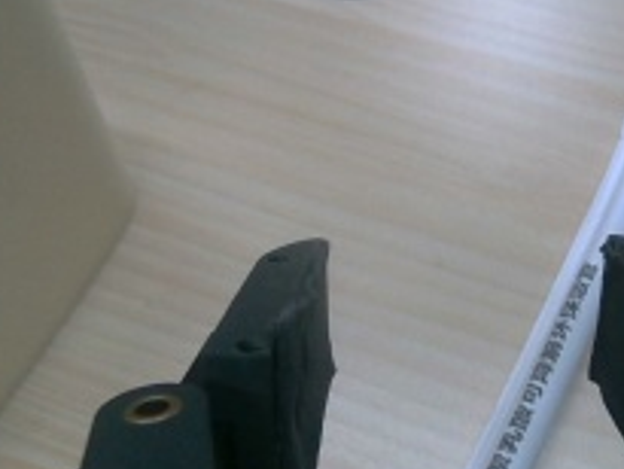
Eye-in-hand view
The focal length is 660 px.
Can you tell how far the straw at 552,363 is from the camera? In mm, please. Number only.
207

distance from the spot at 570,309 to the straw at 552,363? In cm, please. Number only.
2.0

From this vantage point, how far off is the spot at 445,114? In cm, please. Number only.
27.1

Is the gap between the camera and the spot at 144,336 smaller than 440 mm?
Yes

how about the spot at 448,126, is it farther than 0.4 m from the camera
No

